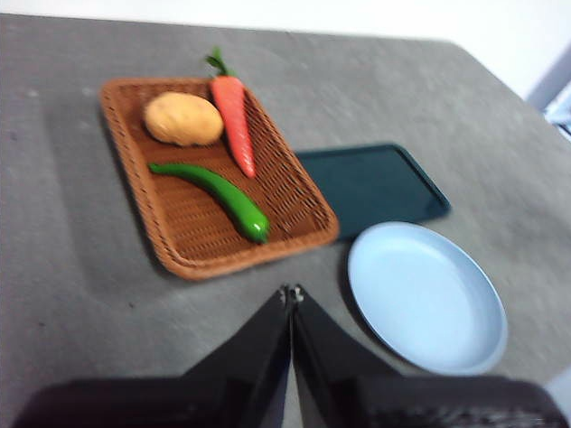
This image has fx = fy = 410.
Q: Which object has the greater depth, the carrot or pixel (326, 25)? Answer in a sentence.
A: Pixel (326, 25) is further away.
Q: From this vantage point, how far off is pixel (519, 218)? (Unit: inches) Tell me briefly.
A: Roughly 26.0 inches from the viewpoint.
